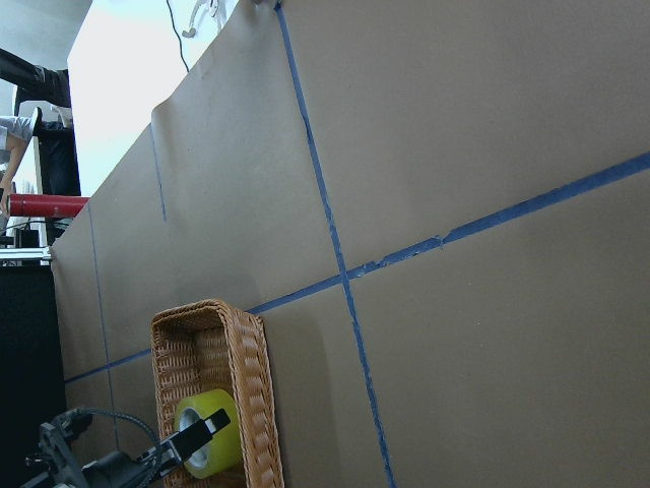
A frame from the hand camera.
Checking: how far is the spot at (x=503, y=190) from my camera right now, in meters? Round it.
Somewhere near 0.37 m.
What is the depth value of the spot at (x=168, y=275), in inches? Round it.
Close to 32 in.
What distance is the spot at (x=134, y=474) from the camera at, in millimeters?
Around 505 mm.
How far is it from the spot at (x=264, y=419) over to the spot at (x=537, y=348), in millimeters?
That's roughly 347 mm.
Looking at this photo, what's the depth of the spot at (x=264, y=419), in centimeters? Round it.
Estimated at 57 cm.
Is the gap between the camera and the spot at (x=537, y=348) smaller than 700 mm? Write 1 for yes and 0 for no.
1
